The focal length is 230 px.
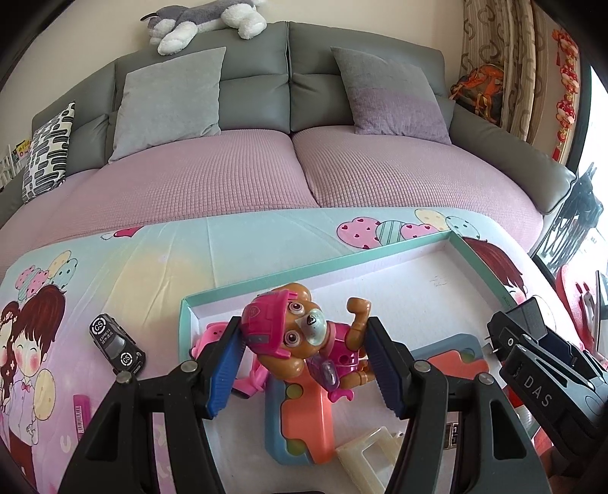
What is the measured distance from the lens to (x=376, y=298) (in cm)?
20.3

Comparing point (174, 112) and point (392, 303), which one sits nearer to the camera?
point (392, 303)

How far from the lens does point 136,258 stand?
0.231 meters

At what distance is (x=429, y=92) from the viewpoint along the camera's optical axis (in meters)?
0.616

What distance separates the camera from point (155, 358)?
15.7 cm

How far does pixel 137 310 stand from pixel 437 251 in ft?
1.092

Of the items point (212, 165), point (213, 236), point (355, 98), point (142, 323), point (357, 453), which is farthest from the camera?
point (355, 98)

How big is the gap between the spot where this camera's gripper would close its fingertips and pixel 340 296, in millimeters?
81

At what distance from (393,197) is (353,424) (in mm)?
363

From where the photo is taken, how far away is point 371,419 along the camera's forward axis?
0.130 meters

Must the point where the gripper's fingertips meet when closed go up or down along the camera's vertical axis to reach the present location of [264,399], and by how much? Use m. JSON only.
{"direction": "down", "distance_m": 0.061}

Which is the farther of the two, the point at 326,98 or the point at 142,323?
the point at 326,98

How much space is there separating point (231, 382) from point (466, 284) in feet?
0.818

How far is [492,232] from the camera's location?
0.930 feet

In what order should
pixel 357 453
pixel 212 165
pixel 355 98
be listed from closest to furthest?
pixel 357 453 < pixel 212 165 < pixel 355 98

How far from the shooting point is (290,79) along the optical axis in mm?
685

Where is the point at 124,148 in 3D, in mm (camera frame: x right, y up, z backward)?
(-563, 357, -511)

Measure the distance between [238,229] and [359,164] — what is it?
29.5 cm

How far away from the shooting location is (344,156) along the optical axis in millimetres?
467

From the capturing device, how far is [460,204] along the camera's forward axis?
15.14 inches

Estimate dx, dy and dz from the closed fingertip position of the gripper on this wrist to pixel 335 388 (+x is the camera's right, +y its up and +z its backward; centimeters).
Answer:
(1.7, -2.9, 2.6)

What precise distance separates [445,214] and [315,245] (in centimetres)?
22.5

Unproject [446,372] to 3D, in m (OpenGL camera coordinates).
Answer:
(0.093, -0.072, -0.118)

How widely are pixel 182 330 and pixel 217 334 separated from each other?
29mm

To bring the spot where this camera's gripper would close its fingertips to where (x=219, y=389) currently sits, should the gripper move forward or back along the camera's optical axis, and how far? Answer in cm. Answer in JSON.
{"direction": "back", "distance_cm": 6.1}

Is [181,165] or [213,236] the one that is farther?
[181,165]

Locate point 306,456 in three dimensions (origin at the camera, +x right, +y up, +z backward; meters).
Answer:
(0.002, -0.111, -0.099)
